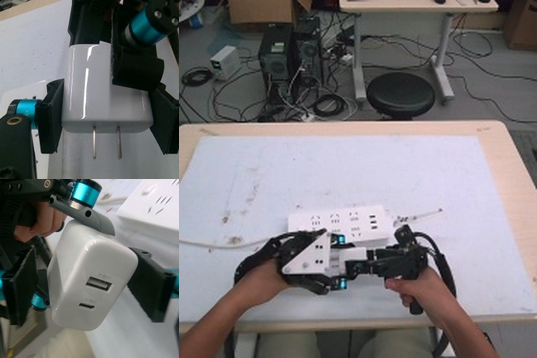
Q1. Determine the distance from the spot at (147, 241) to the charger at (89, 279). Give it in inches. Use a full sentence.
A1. From the spot at (147, 241) to the charger at (89, 279) it is 6.3 in.

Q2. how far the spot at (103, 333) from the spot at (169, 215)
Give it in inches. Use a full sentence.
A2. The spot at (103, 333) and the spot at (169, 215) sit about 5.5 in from each other.

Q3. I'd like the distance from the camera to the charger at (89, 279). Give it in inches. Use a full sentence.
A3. The estimated depth of the charger at (89, 279) from the camera is 2.9 in.

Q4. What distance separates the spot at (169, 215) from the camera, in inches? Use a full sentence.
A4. The spot at (169, 215) has a depth from the camera of 6.7 in.

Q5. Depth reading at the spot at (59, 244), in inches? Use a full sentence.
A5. Along the camera's viewing axis, the spot at (59, 244) is 4.1 in out.

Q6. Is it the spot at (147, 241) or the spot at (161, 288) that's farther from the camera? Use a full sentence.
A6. Between the spot at (147, 241) and the spot at (161, 288), the one lying at greater depth is the spot at (147, 241).

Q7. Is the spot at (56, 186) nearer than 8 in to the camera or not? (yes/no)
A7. yes

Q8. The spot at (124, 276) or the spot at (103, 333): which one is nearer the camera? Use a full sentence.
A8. Of the spot at (124, 276) and the spot at (103, 333), the shallower in depth is the spot at (124, 276).

